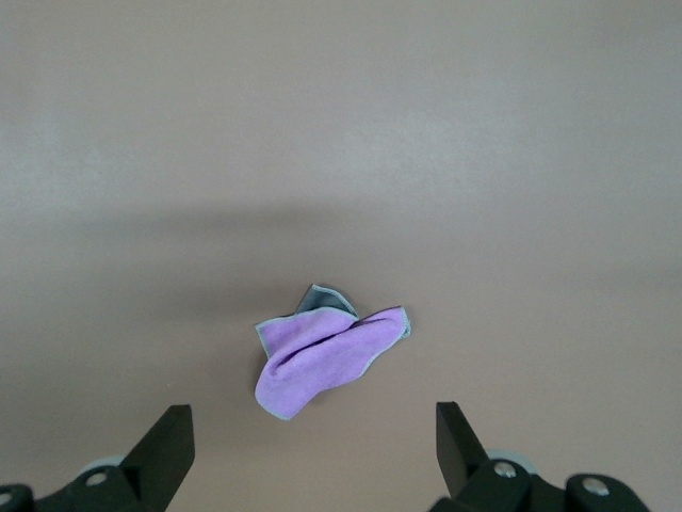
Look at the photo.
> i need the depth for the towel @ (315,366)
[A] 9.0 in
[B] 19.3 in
[B] 19.3 in
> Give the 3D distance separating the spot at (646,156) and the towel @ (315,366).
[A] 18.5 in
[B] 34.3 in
[A] 18.5 in
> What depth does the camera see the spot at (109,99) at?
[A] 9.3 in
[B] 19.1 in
[B] 19.1 in
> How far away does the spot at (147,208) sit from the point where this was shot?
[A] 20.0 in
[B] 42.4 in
[A] 20.0 in
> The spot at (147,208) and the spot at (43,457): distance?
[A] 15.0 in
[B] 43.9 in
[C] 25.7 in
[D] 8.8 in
[A] 15.0 in
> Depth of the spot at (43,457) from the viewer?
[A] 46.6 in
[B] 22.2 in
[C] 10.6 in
[B] 22.2 in
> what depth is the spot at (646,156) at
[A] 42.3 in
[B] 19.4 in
[B] 19.4 in
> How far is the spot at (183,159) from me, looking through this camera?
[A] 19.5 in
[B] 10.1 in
[A] 19.5 in
